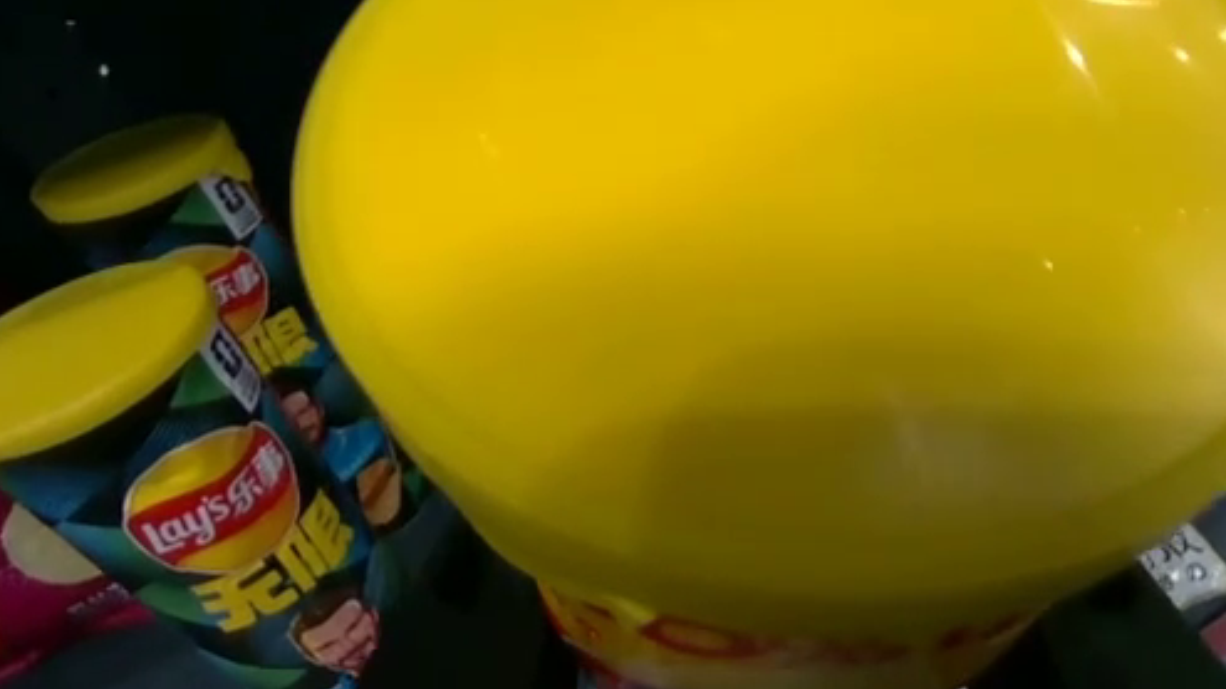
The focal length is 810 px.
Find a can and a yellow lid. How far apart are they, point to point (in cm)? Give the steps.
Can: at (105, 402), depth ~ 19.0 cm
Yellow lid: at (65, 360), depth ~ 19.9 cm
Offset in the image plane ~ 2.0 cm
Depth offset = 19.9 - 19.0 = 0.9 cm
Total distance = sqrt(offset in the image plane**2 + depth offset**2) = sqrt(2.0**2 + 0.9**2) = 2.2 cm
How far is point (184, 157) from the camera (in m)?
0.301
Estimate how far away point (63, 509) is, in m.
0.199
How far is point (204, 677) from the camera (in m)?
0.378
